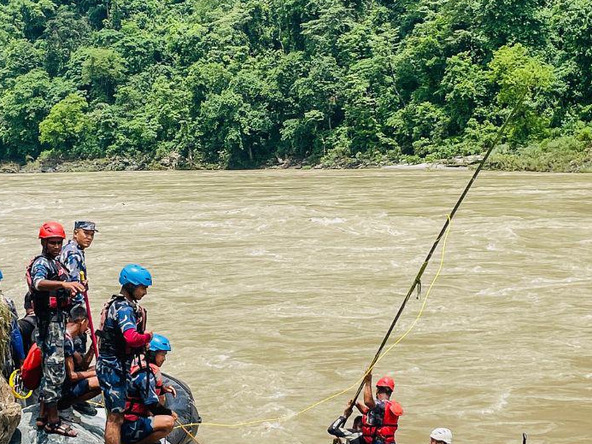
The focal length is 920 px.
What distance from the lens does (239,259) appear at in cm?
2367

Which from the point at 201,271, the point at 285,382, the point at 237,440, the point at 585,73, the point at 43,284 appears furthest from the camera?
the point at 585,73

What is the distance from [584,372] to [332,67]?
53.4 meters

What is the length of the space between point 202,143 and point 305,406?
2322 inches

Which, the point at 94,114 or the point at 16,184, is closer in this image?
the point at 16,184

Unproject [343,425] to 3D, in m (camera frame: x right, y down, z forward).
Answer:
(0.43, 1.87, 8.46)

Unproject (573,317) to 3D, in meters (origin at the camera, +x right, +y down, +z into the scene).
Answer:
(4.96, 1.71, 16.98)

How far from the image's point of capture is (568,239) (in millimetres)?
24880

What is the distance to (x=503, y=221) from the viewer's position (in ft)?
93.7

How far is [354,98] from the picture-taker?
6200 centimetres

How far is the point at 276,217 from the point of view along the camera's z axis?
31891 mm

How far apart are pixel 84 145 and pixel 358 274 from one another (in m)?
60.0

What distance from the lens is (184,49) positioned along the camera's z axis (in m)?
78.7

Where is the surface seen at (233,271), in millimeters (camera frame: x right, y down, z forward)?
(-1495, 1175, 21953)

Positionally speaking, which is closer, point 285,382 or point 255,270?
point 285,382

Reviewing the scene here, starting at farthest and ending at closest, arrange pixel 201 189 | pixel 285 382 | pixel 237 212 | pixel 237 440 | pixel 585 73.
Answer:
pixel 585 73
pixel 201 189
pixel 237 212
pixel 285 382
pixel 237 440

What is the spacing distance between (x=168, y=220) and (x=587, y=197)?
1505 cm

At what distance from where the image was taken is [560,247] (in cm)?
2383

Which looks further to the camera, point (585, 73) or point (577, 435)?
point (585, 73)

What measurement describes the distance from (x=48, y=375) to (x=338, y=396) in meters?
7.00

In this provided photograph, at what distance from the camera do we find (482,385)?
521 inches

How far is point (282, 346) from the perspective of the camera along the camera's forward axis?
1530 cm

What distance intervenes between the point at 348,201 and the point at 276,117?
3185 cm
